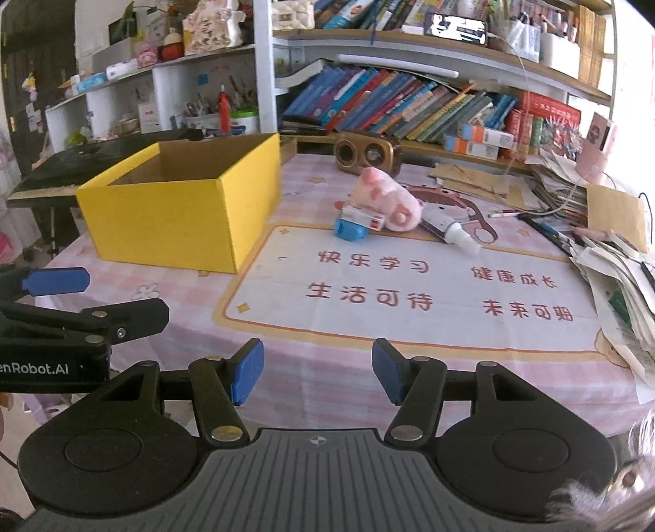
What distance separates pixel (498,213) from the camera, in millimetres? Somewhere near 485 mm.
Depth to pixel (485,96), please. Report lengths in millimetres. Depth: 608 mm.
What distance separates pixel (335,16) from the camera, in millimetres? About 553 mm.
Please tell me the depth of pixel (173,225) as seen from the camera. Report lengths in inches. Estimated at 12.5 in.
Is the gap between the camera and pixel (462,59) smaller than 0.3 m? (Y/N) N
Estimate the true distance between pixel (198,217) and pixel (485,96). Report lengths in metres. Estimated: 0.752 m.
